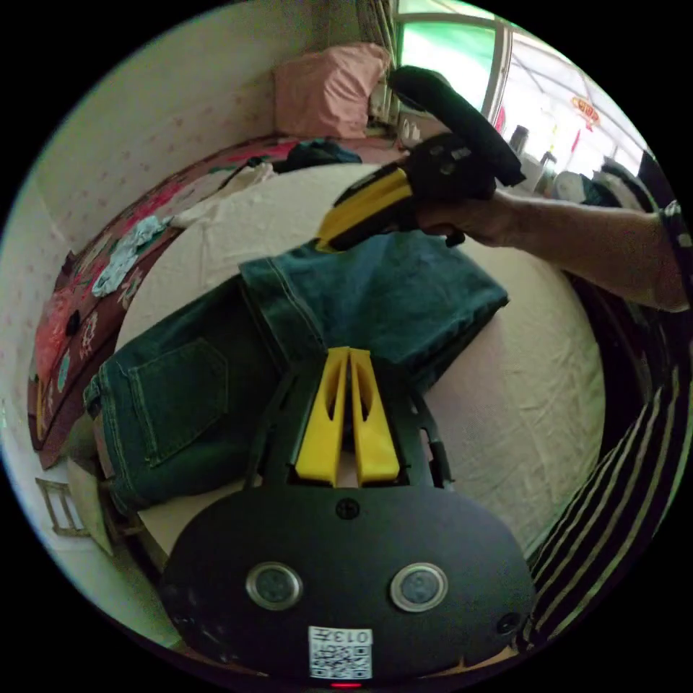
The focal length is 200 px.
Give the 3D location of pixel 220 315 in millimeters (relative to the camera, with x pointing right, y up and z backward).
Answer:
(-207, 61, -284)

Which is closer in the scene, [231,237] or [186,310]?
[186,310]

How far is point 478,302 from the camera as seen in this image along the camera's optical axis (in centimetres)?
29.1

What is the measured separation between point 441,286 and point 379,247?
137 mm

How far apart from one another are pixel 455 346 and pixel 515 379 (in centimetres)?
13.8

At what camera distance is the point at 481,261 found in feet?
1.247

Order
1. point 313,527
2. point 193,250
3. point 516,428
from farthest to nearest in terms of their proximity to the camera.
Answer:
point 193,250, point 516,428, point 313,527

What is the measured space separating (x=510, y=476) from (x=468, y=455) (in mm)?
94

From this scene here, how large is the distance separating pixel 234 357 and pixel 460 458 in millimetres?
342

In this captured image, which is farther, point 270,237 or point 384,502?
point 270,237

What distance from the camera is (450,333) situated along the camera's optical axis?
0.273 meters

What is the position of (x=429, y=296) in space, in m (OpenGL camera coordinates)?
(0.132, 0.094, -0.309)

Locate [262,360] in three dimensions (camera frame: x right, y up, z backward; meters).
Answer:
(-0.114, -0.009, -0.252)

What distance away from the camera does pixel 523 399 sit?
10.35 inches

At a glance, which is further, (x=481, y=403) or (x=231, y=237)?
(x=231, y=237)

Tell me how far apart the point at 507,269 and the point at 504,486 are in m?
0.464

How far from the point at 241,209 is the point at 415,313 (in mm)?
570

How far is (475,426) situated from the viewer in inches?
9.78

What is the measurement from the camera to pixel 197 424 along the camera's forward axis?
0.211 meters

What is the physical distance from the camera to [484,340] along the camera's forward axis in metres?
0.302

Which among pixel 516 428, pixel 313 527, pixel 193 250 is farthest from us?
pixel 193 250

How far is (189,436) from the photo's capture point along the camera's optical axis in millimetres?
203

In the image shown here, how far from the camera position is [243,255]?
0.365 meters
